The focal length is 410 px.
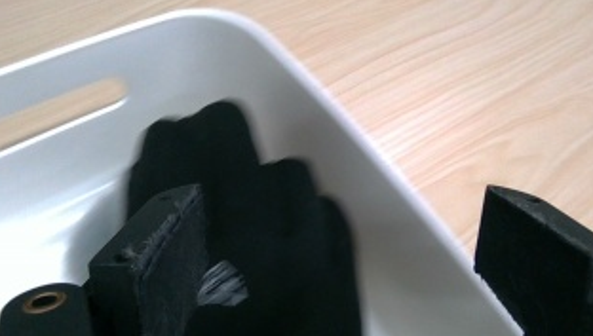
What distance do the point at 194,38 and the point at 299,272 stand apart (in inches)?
4.89

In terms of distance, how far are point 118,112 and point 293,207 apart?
108 millimetres

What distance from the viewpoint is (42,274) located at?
0.736 ft

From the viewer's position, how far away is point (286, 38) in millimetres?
330

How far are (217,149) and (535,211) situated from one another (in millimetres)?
151

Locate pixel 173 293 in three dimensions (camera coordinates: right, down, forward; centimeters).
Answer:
(-2.3, 2.4, 7.8)

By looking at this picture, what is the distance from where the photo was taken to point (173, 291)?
0.257ft

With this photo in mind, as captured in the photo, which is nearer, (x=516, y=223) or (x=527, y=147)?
(x=516, y=223)

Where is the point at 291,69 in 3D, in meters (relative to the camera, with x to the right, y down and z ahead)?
(-0.002, -0.045, 0.190)

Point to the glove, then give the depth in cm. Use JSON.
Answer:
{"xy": [284, 272], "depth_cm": 17.9}

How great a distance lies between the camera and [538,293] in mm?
79

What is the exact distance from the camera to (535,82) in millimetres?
331

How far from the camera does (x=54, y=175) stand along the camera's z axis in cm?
22.8

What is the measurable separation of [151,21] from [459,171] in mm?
211

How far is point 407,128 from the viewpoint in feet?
0.97

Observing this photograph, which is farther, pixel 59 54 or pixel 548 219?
pixel 59 54

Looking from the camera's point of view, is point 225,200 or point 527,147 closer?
point 225,200

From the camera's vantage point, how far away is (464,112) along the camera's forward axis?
30.7 cm
